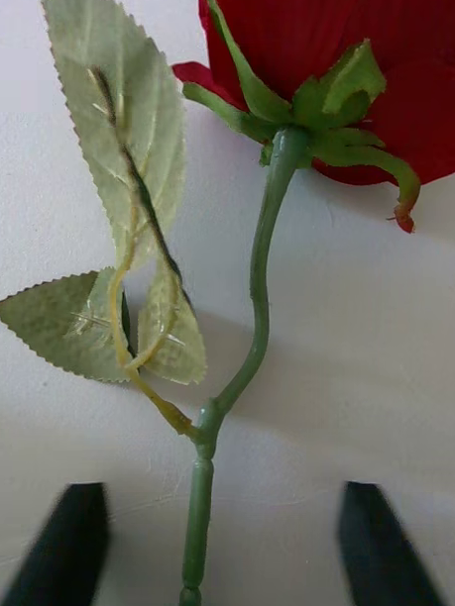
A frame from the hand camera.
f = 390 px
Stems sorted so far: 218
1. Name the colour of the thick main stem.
Green
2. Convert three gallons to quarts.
Three gallons is 12 quarts.
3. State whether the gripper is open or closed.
The gripper is open, with its two fingers spread apart.
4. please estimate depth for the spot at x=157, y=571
around 10.2 cm
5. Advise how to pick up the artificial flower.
Grip the stem gently, avoiding the petals
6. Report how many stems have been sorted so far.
218 stems have been sorted so far.
